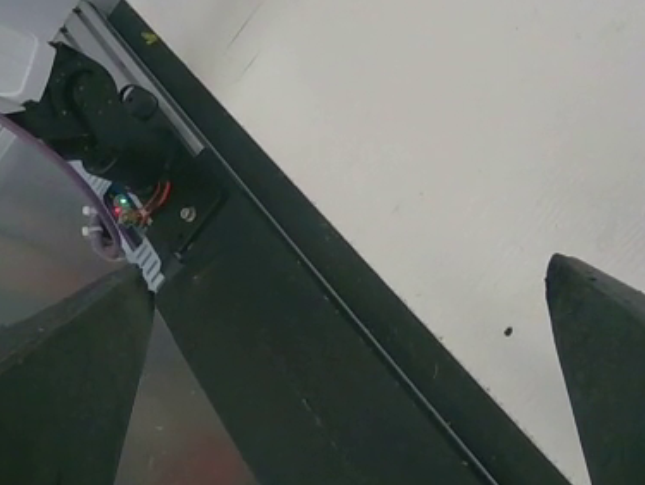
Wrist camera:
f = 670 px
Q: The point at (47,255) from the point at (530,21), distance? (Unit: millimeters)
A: Roughly 541 millimeters in a straight line.
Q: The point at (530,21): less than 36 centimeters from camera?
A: No.
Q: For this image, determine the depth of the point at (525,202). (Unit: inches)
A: Roughly 16.6 inches from the viewpoint.
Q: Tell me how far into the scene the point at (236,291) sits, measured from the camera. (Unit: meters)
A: Roughly 0.547 meters.
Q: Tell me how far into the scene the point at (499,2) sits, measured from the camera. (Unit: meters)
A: Maybe 0.467 meters.
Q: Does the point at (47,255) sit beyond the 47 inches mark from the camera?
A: No.
